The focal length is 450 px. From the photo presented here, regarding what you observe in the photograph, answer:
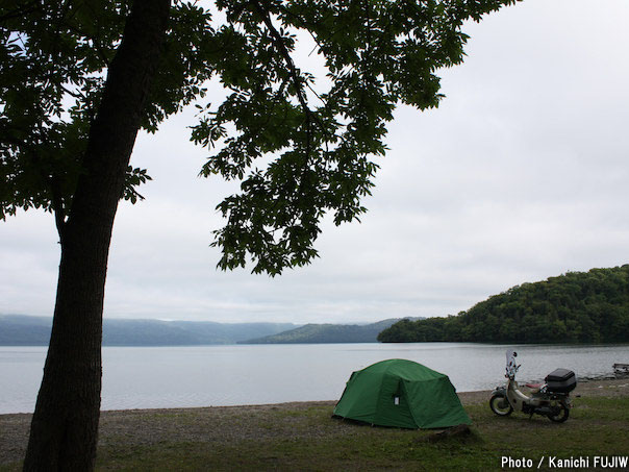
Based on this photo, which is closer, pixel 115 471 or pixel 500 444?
pixel 115 471

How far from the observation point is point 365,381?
1399 cm

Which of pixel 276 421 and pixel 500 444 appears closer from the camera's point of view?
pixel 500 444

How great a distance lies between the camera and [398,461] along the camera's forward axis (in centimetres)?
920

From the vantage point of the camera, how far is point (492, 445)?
10.2 m

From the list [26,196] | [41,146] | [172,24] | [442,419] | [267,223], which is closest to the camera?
[41,146]

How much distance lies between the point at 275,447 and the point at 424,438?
3509 mm

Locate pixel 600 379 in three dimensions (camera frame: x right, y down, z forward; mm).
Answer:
(19946, 10031, 32228)

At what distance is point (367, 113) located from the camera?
28.7 feet

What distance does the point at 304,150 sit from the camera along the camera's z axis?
31.2 feet

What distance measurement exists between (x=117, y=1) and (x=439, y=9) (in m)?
5.46

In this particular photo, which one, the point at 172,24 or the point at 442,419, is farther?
the point at 442,419

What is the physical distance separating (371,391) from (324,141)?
8.07m

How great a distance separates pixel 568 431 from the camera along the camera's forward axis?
11.8m

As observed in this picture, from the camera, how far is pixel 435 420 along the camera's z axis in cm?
1302

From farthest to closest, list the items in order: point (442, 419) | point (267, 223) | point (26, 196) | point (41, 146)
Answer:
1. point (442, 419)
2. point (267, 223)
3. point (26, 196)
4. point (41, 146)

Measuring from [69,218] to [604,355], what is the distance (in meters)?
72.9

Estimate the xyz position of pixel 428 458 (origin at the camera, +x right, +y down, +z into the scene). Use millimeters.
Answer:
(2288, 4480, 9198)

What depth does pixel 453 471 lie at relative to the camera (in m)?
8.25

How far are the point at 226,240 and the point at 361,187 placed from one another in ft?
9.62

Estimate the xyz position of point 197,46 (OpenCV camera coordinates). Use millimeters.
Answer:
(-2104, -3399, 8101)

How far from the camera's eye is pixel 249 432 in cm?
1269

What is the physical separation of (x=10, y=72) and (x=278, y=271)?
17.7 ft
